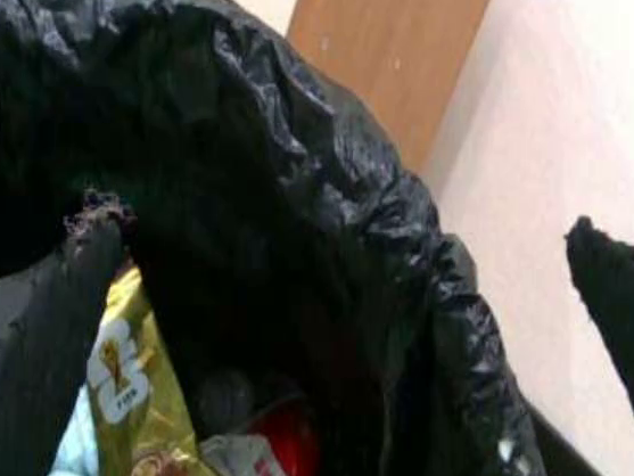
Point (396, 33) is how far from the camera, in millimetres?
516mm.
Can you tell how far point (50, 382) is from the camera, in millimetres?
85mm.
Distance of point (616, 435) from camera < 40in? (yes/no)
Yes.
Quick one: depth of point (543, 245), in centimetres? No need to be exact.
73cm.
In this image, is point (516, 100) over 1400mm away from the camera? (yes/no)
No.
